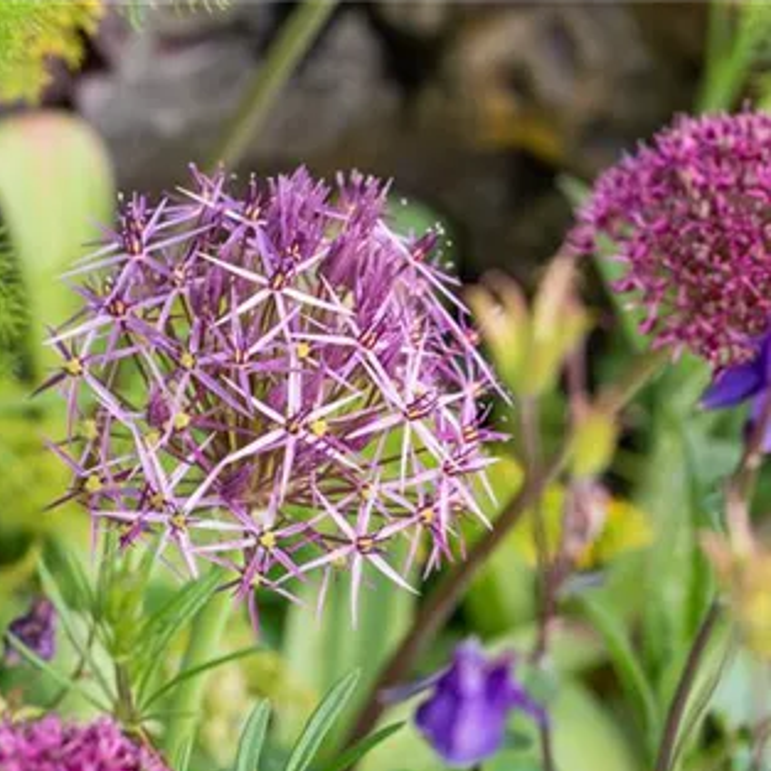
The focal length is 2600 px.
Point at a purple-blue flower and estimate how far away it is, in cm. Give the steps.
Location: (471, 705)
Edges: (442, 757), (506, 656)
Span in pixels = √((506 - 442)² + (757 - 656)²) = 120 px
Actual span ≈ 3.5 cm
Distance from the camera = focal length × actual span / span in pixels = 2600 × 3.5 / 120 = 75.8 cm
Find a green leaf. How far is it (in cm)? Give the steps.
Location: (48, 200)
Edges: (38, 346), (43, 112)
Span in pixels = √((43 - 38)² + (346 - 112)²) = 234 px
Actual span ≈ 10.2 cm
Distance from the camera = focal length × actual span / span in pixels = 2600 × 10.2 / 234 = 113.3 cm
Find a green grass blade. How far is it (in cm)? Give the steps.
Location: (624, 661)
Edges: (582, 594), (656, 732)
Span in pixels = √((656 - 582)² + (732 - 594)²) = 157 px
Actual span ≈ 5.4 cm
Distance from the camera = focal length × actual span / span in pixels = 2600 × 5.4 / 157 = 89.4 cm
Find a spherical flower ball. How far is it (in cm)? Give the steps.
Location: (277, 387)
Edges: (89, 259), (479, 516)
Span in pixels = √((479 - 89)² + (516 - 259)²) = 467 px
Actual span ≈ 12.8 cm
Distance from the camera = focal length × actual span / span in pixels = 2600 × 12.8 / 467 = 71.3 cm
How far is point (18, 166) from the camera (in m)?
1.133
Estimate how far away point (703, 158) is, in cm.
78.4
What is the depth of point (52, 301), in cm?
112.2
